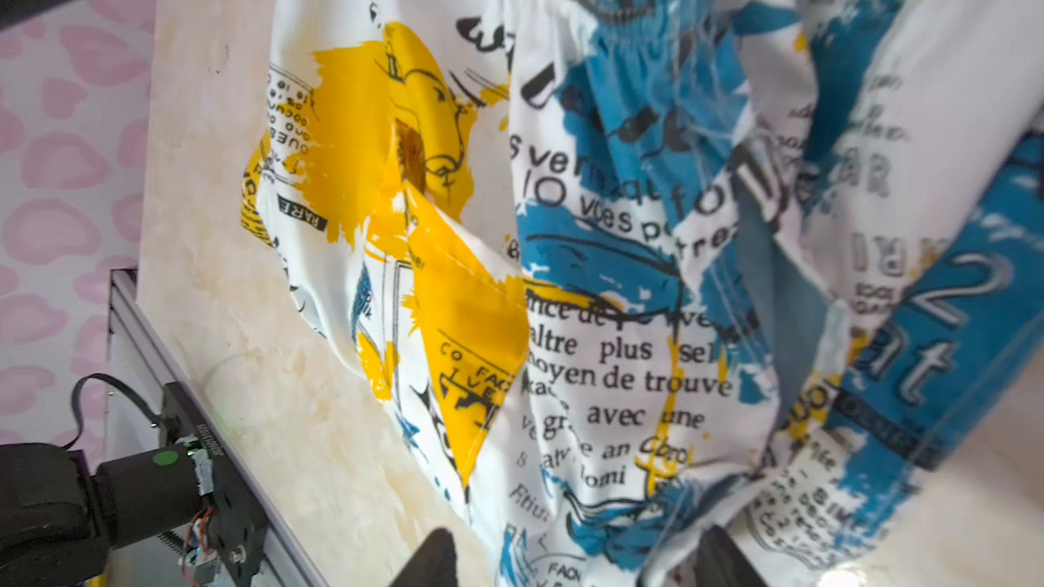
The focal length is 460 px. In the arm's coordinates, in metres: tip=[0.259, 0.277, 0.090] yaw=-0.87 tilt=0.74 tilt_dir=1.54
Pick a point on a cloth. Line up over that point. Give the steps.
Cloth: at (630, 239)
Where the gripper would land: (629, 497)
Offset right in the picture: about 0.003 m
Offset up in the picture: about 0.062 m
Picture right, in the arm's axes = (cos(yaw), sin(yaw)) = (cos(-0.87), sin(-0.87)) = (0.645, -0.764)
Picture up, in the arm's axes = (-sin(yaw), cos(yaw)) = (0.764, 0.645)
Move = offset right * picture right + offset up * picture up = 0.003 * (0.645, -0.764) + 0.062 * (0.764, 0.645) = (0.049, 0.038) m
Target = tip + move = (0.259, 0.277) + (0.049, 0.038) = (0.308, 0.315) m
Length of the move = sqrt(0.049^2 + 0.038^2) = 0.062 m
Lined up before moving (within 0.02 m)? 0.062 >= 0.02, so no
